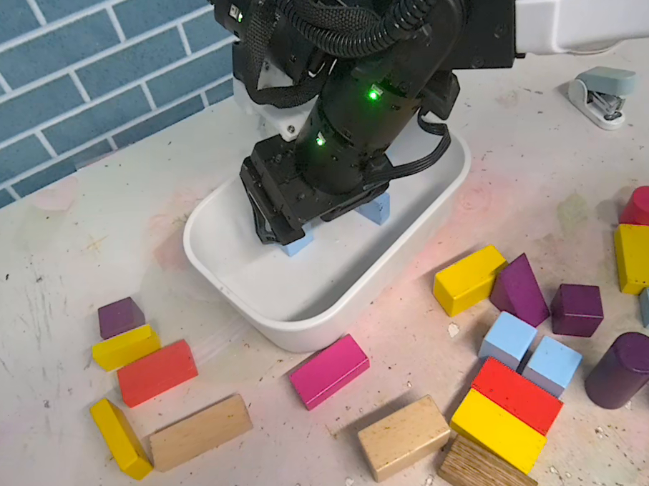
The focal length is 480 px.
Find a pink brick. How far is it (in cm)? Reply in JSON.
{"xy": [332, 369], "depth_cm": 37.5}
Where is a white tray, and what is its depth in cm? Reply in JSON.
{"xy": [303, 297], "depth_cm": 42.7}
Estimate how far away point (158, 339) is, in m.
0.415
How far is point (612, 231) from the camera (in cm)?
43.4
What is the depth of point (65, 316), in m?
0.447
